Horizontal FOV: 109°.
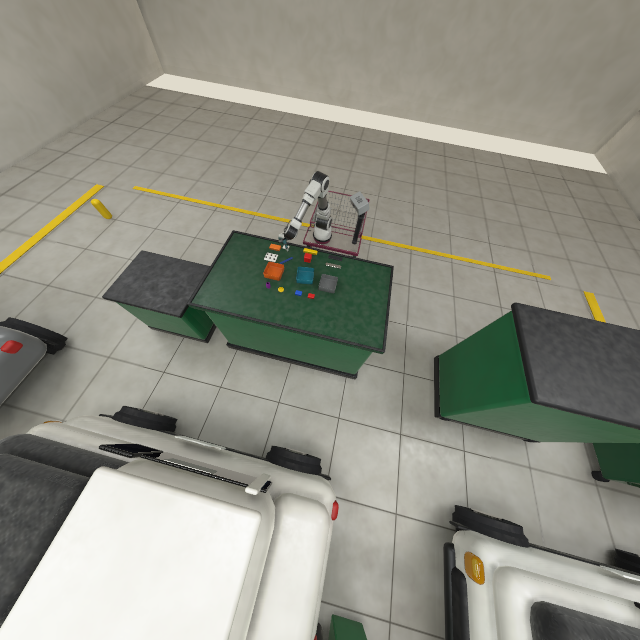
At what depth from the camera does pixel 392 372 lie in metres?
2.41

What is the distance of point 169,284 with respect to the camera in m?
1.97

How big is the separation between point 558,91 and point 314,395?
7497 mm

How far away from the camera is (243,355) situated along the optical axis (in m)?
2.39

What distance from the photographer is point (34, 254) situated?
2826 mm

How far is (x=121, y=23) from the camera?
4563 millimetres

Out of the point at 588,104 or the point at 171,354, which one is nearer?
the point at 171,354

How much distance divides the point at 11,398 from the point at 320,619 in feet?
10.43

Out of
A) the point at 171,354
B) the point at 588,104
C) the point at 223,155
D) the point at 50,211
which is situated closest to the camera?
the point at 171,354

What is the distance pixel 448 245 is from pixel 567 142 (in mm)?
4927

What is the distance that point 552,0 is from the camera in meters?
3.69

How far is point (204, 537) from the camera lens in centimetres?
88.9

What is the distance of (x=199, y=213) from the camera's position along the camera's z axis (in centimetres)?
336.9

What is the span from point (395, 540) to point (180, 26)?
31.054ft

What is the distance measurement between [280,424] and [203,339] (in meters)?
1.17

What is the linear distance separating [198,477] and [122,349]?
6.433 ft

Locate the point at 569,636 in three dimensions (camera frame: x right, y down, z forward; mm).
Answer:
(1066, 1353, 960)

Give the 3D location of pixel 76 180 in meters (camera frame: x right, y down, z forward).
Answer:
(-3.834, -2.197, 3.538)

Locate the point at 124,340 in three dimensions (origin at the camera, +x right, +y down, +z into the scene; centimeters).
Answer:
(-207.4, 21.7, 238.4)

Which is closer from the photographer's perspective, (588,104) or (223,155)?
(223,155)

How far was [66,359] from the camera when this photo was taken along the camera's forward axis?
2.25 meters

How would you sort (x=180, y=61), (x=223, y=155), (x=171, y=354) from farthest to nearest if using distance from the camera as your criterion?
(x=180, y=61)
(x=223, y=155)
(x=171, y=354)

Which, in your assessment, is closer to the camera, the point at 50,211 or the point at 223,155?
the point at 50,211
